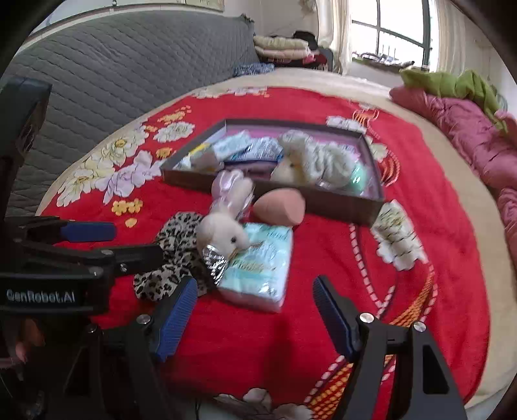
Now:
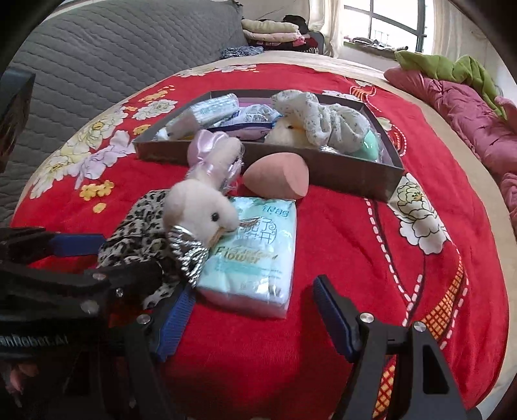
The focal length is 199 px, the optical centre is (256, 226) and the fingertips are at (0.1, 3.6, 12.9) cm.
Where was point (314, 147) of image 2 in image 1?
[309, 185]
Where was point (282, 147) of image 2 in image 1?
[284, 184]
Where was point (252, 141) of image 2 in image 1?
[261, 175]
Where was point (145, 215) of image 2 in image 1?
[175, 234]
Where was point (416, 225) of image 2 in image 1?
[394, 246]
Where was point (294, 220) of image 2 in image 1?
[290, 242]
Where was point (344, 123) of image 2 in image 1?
[335, 164]
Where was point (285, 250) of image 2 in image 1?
[282, 263]
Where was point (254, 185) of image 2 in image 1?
[262, 214]
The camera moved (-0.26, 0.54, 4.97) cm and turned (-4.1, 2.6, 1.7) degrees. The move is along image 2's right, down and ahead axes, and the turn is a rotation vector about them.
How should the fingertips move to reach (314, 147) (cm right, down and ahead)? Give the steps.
In image 1: (309, 185)
Lens distortion: too large to triangulate
Depth by eye ≈ 15.5 cm
Right of the camera ≈ 4.9 cm
Down from the camera ≈ -6.7 cm
From the fingertips = (right, down, depth) - fingertips = (4.9, -6.7, 15.5) - (0.1, 3.6, 12.9) = (4.8, -10.3, 2.6) cm
Would the fingertips close on that exact spot? no
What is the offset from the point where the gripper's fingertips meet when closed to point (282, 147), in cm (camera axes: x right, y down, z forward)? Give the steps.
In image 1: (284, 184)
Lens distortion: too large to triangulate
Depth by eye ≈ 15.5 cm
Right of the camera ≈ 2.1 cm
Down from the camera ≈ -6.5 cm
From the fingertips = (right, down, depth) - fingertips = (2.1, -6.5, 15.5) - (0.1, 3.6, 12.9) = (2.0, -10.1, 2.6) cm
Would the fingertips close on that exact spot? no
